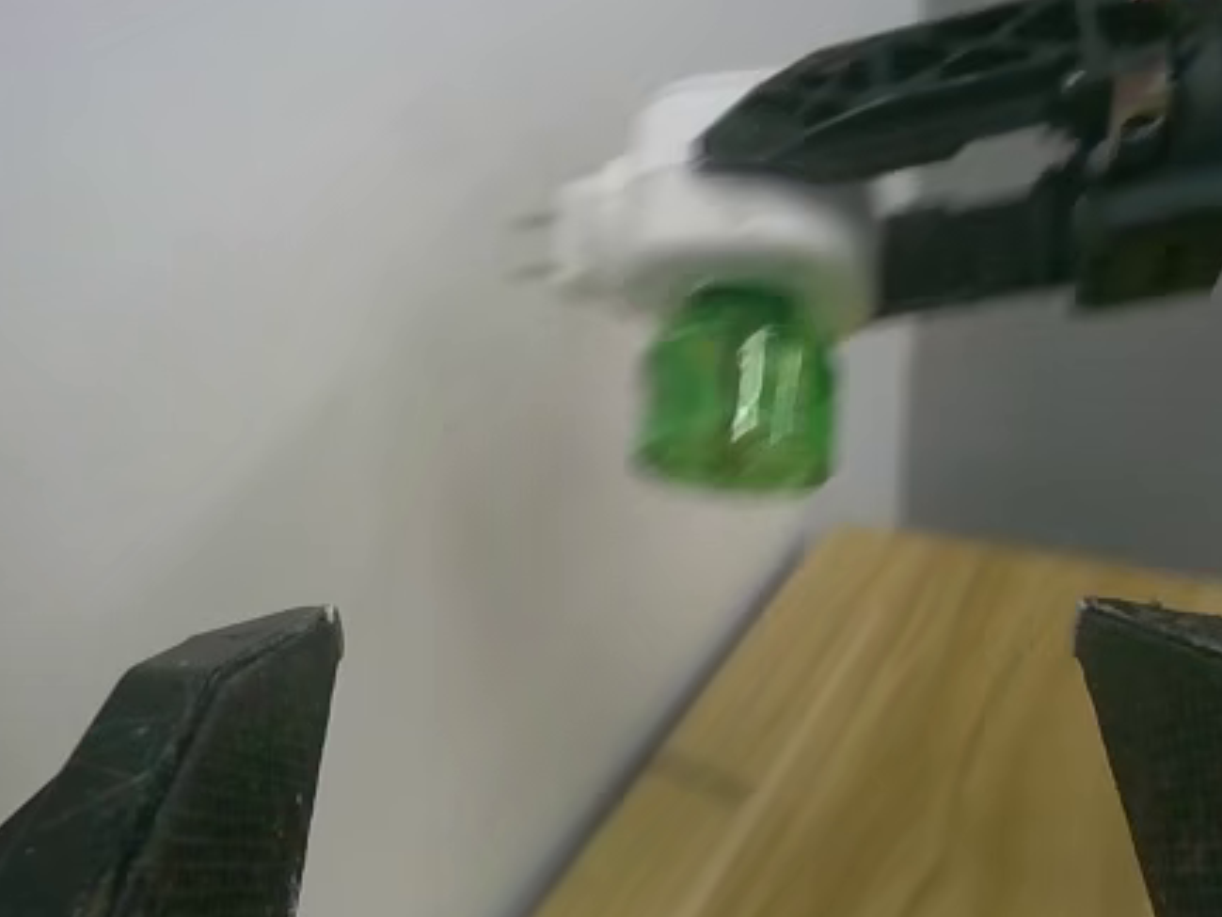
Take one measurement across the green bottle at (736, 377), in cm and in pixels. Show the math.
Actual size ≈ 4.1 cm
Edges: (736, 283), (736, 489)
Apparent size = 489 − 283 = 206 px
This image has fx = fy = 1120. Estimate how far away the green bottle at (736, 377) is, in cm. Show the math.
Depth = focal length × actual size / apparent size = 1120 × 4.1 / 206 = 22.3 cm
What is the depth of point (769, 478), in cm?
22.4
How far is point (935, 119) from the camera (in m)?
0.196
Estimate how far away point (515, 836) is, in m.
0.374
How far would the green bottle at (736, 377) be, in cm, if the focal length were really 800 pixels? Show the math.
Depth = focal length × actual size / apparent size = 800 × 4.1 / 206 = 15.9 cm
